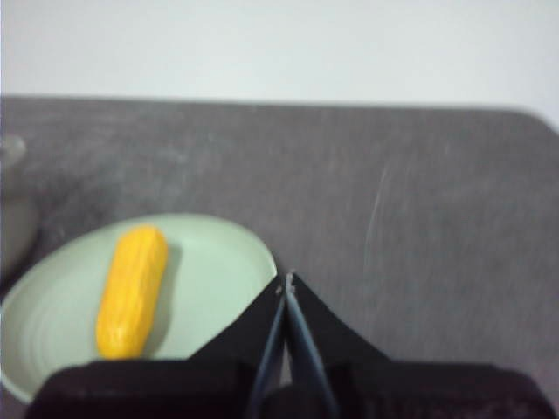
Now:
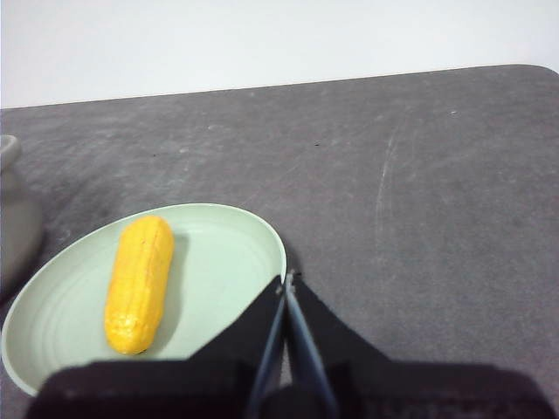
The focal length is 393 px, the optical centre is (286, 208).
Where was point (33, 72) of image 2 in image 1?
[37, 63]
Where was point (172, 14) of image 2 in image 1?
[183, 23]
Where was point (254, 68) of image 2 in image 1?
[258, 84]
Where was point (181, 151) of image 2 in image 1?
[180, 159]
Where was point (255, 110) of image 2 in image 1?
[256, 125]
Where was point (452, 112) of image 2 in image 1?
[446, 150]
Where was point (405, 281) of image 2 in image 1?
[390, 313]
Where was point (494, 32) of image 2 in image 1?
[492, 75]
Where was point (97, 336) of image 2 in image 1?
[85, 341]
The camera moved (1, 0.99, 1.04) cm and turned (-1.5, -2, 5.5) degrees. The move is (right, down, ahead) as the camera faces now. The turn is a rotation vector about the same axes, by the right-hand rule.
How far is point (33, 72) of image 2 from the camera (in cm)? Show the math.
In image 1: (37, 63)
Lens distortion: small
With the camera's turn undone = (37, 63) rotated by (1.5, 2, -5.5) degrees = (41, 78)
Disparity in x = 41 − 33 = 8 px, too small to triangulate
Depth by eye ≈ 80.3 cm
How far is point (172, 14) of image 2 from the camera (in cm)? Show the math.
In image 1: (183, 23)
Lens distortion: small
With the camera's turn undone = (183, 23) rotated by (1.5, 2, -5.5) degrees = (179, 22)
Disparity in y = 22 − 14 = 8 px, too small to triangulate
Depth by eye ≈ 71.0 cm
